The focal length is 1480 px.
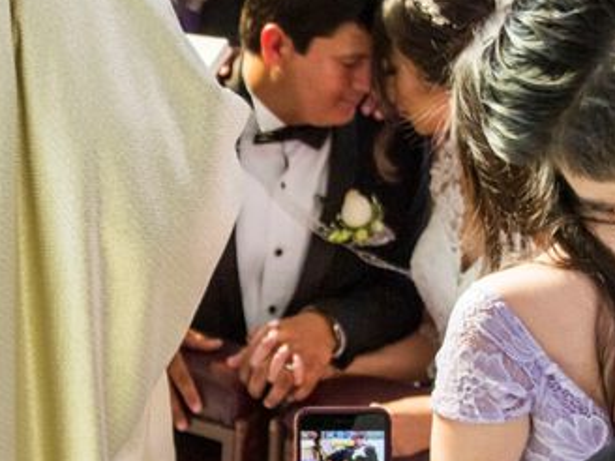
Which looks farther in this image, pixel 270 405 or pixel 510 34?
pixel 270 405

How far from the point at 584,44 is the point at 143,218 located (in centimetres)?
49

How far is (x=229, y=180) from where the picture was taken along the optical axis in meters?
1.44

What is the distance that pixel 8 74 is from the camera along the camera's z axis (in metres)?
1.32

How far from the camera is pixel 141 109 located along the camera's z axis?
1.37 meters

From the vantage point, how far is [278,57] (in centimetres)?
232

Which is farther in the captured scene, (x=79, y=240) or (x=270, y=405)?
(x=270, y=405)

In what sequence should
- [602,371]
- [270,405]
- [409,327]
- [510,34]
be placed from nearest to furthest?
1. [510,34]
2. [602,371]
3. [270,405]
4. [409,327]

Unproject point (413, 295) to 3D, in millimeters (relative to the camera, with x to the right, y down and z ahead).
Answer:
(167, 102, 2334)

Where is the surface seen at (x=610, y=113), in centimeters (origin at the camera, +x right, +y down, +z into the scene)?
(22, -8, 106)

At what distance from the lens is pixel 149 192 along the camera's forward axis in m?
1.38

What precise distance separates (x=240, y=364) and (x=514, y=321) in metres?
0.53

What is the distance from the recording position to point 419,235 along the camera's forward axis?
2.34 m

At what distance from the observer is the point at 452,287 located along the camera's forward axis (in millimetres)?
2244

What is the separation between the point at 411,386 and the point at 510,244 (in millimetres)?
396

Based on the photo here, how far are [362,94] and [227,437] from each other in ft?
2.05

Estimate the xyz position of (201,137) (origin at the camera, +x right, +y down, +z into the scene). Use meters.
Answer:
(-0.10, -0.09, 1.41)

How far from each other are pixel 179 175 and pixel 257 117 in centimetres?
97

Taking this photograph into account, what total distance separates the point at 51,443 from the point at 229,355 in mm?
627

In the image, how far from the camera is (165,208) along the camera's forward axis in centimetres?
139

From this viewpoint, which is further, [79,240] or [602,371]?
[602,371]

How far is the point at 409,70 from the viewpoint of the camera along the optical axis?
2.19m

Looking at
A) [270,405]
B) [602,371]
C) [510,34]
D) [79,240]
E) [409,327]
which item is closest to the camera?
[510,34]
